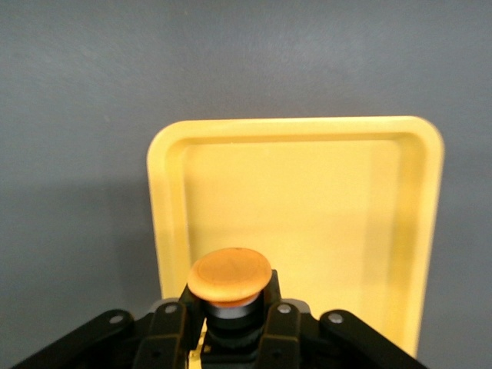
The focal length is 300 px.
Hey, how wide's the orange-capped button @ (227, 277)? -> Just about 3.7 centimeters.
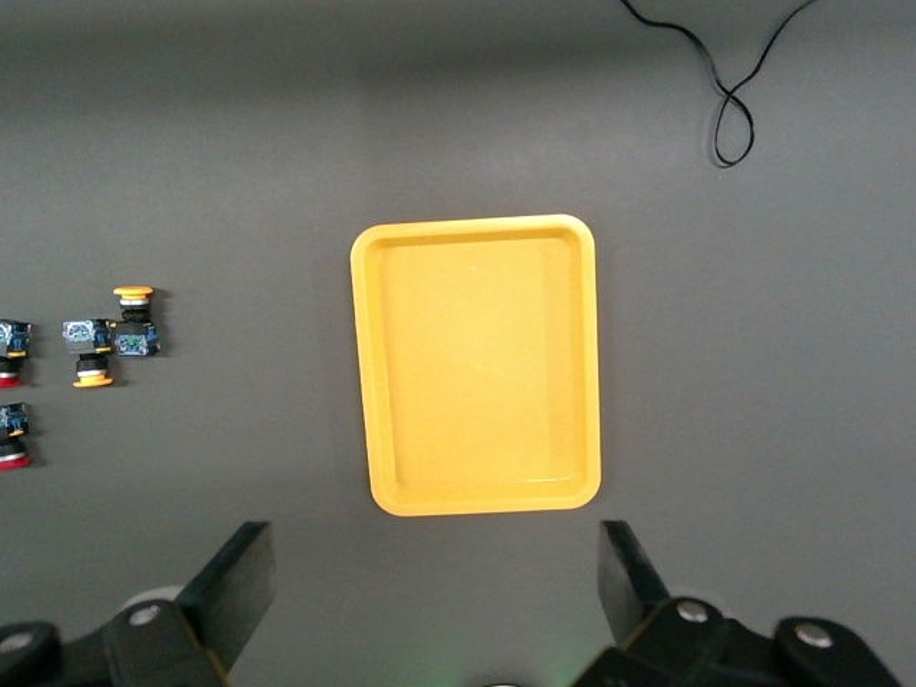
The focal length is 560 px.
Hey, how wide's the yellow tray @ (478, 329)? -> Just about 26.5 centimeters.
